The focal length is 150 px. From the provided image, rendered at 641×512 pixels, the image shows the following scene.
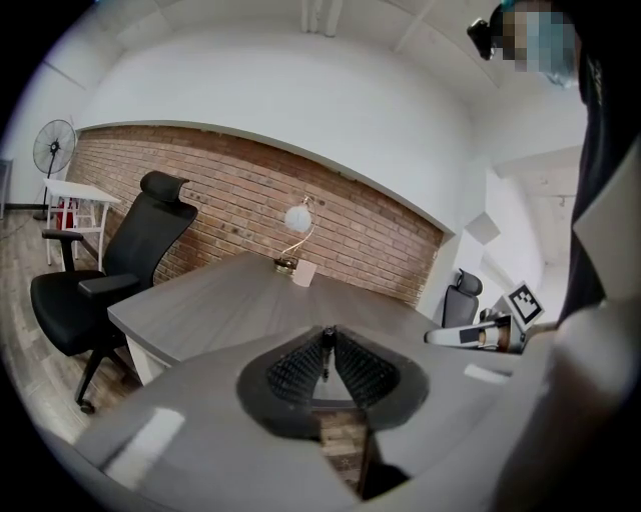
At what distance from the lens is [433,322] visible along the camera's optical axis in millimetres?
755

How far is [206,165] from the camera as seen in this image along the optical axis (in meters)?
0.767

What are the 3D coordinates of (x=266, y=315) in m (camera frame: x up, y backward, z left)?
(-0.152, -0.344, 0.138)

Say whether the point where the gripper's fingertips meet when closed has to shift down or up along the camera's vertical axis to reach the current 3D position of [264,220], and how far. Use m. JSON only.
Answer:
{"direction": "up", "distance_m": 0.261}

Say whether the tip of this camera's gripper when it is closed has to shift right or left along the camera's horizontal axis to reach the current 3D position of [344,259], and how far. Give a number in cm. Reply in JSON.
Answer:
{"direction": "right", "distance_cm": 13.3}

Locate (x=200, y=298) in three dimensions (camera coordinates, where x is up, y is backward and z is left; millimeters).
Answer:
(-103, -285, 282)

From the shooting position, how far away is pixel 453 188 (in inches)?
36.56

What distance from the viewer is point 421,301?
111.9 centimetres

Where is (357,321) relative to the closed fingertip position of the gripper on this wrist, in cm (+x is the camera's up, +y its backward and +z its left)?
(-18.2, -38.2, -11.1)

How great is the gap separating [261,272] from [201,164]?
0.886m

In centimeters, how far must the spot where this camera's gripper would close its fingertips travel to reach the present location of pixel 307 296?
47.0

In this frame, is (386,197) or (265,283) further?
(386,197)

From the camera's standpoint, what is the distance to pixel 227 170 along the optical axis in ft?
2.623

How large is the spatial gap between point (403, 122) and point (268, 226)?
119.6cm

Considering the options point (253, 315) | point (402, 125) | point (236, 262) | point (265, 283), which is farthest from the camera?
point (402, 125)

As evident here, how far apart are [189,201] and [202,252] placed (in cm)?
35.9

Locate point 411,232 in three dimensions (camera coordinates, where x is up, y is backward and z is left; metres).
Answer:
(0.165, -1.051, -0.675)

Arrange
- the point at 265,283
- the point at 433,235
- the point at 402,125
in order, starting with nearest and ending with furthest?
the point at 265,283 < the point at 402,125 < the point at 433,235

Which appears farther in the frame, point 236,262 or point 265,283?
point 236,262

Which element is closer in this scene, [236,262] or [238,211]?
[236,262]

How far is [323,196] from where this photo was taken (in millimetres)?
920

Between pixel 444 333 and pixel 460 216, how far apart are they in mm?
1316

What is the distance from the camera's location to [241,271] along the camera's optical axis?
54.1 centimetres

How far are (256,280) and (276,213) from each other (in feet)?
1.661

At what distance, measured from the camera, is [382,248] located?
102.7 centimetres

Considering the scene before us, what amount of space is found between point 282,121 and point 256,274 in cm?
86.4

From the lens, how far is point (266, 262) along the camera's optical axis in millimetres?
802
